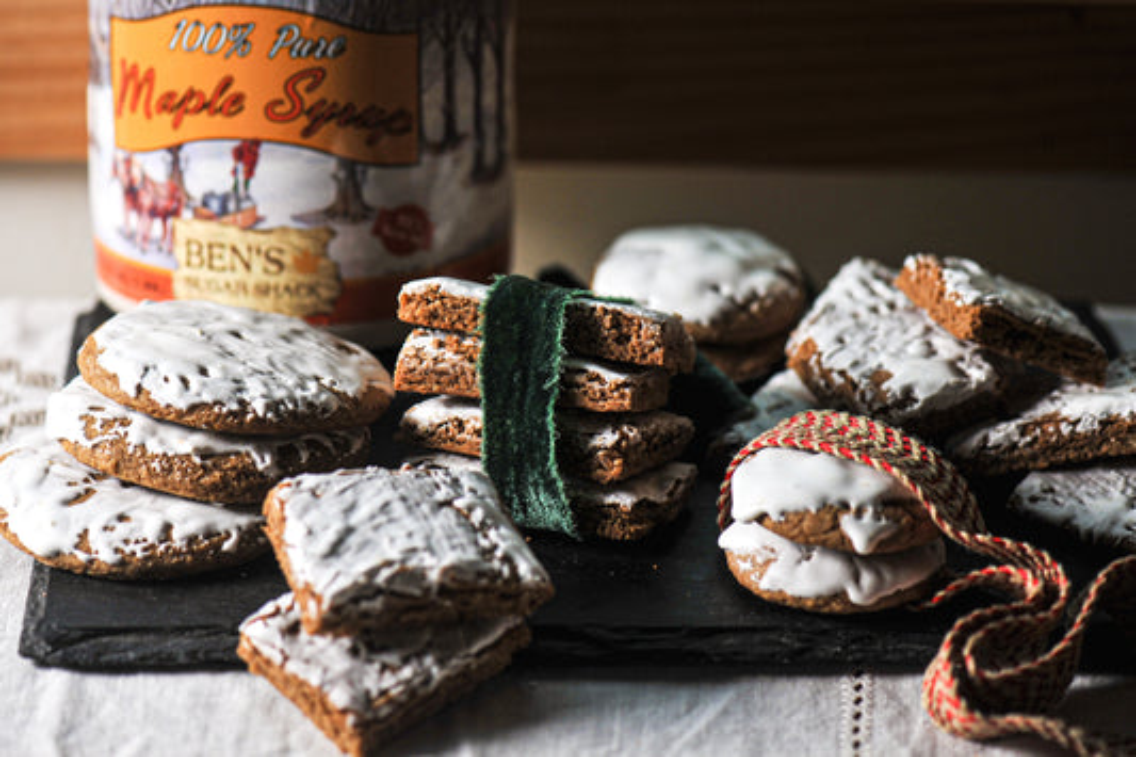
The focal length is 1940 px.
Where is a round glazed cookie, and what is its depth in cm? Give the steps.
Location: (190, 451)
Endpoints: (45, 425), (361, 463)
Size in the image = sqrt((361 - 45)^2 + (463 - 425)^2) = 318 px
Real size: about 7.2 cm
Depth = focal length * real size / size in the image = 1940 * 7.2 / 318 = 43.9 cm
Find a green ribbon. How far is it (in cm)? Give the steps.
Location: (525, 399)
Endpoints: (516, 276), (531, 527)
Size in the image = sqrt((531 - 516)^2 + (527 - 276)^2) = 251 px
Real size: about 5.8 cm
Depth = focal length * real size / size in the image = 1940 * 5.8 / 251 = 44.8 cm
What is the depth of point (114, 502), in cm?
43.7
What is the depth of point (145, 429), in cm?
43.8
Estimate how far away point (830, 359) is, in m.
0.496
